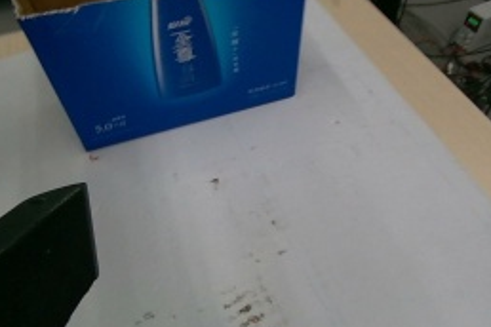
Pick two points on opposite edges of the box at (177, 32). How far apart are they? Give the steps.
Real span ≈ 24.4 cm
Endpoints: (39, 58), (303, 10)
Apparent span = sqrt((303 - 39)^2 + (58 - 10)^2) = 268 px
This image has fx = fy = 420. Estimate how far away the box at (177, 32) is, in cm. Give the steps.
Depth = focal length * real span / apparent span = 420 * 24.4 / 268 = 38.2 cm
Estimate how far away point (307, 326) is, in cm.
33.8
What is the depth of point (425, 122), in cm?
47.4
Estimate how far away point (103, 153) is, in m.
0.448
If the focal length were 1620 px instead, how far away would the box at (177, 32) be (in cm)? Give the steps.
Depth = focal length * real span / apparent span = 1620 * 24.4 / 268 = 147.5 cm
